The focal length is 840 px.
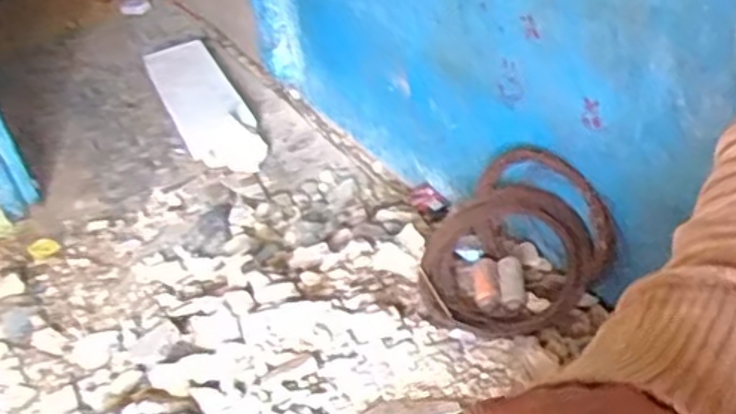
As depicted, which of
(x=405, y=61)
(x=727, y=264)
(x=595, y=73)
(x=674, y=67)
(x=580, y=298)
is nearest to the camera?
(x=727, y=264)

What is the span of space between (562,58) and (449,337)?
0.514 metres

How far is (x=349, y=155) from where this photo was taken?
7.266ft

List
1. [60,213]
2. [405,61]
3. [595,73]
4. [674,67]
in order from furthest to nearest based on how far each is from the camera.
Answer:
[60,213] > [405,61] > [595,73] > [674,67]

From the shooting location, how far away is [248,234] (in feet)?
6.506

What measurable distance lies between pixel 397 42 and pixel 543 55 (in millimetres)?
469

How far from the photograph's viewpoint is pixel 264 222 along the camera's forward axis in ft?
6.621

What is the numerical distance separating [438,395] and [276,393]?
0.271 m

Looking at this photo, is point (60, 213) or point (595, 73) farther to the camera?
point (60, 213)

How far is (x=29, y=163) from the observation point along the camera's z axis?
7.114 ft

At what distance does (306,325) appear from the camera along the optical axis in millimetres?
1548

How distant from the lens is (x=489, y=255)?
65.29 inches

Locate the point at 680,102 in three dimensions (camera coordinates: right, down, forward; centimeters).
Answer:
(46.0, -15.4, 119.0)

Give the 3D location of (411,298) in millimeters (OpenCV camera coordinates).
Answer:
(83, 170, 1560)

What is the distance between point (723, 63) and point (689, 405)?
3.284ft

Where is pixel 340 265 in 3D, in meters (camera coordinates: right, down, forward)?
(-0.053, 0.117, 1.690)

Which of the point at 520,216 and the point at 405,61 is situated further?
the point at 405,61

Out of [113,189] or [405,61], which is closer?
[405,61]

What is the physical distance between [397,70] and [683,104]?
0.796m

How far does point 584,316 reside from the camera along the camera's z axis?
1.494 metres

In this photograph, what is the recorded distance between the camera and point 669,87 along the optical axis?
1.193 m

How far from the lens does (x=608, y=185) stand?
56.77 inches

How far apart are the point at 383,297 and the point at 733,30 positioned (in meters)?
0.790
